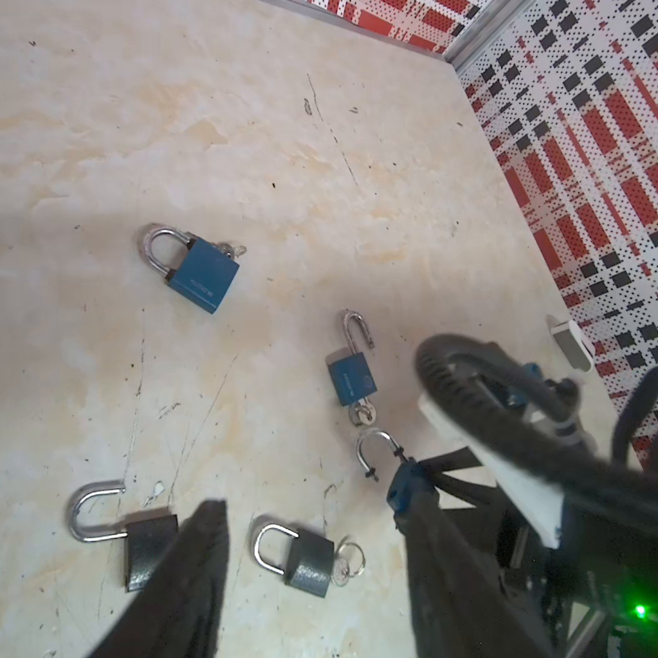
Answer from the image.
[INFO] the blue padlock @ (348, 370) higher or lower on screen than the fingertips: higher
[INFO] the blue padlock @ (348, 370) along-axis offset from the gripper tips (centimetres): 23.3
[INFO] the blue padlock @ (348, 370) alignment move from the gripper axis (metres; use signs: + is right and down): [+0.030, +0.142]
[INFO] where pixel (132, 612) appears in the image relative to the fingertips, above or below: below
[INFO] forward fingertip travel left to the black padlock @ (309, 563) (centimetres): 11.7
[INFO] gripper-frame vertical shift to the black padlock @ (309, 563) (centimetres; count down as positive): +20.0
